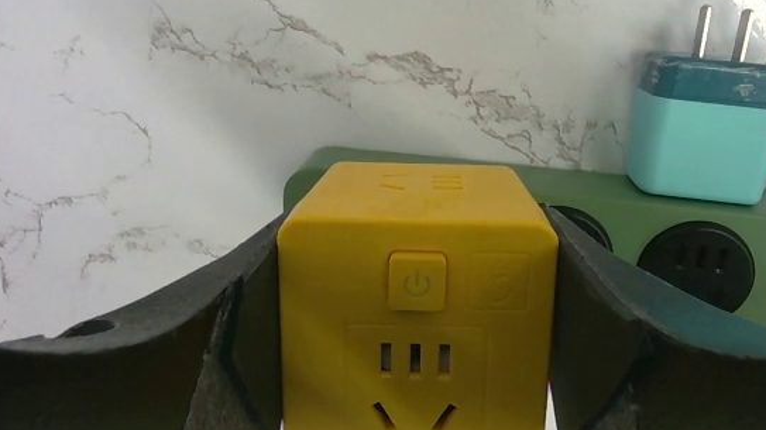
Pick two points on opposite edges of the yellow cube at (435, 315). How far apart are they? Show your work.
Real size ≈ 5.6 cm
Opposite edges: (281, 312), (550, 318)
Apparent size = √((550 − 281)² + (318 − 312)²) = 269 px
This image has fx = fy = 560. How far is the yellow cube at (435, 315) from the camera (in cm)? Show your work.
Distance = focal length × real size / apparent size = 560 × 5.6 / 269 = 11.7 cm
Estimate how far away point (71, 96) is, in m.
0.22
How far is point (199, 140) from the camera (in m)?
0.22
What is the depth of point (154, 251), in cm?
23.1
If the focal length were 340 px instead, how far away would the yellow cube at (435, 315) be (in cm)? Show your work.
Distance = focal length × real size / apparent size = 340 × 5.6 / 269 = 7.1 cm
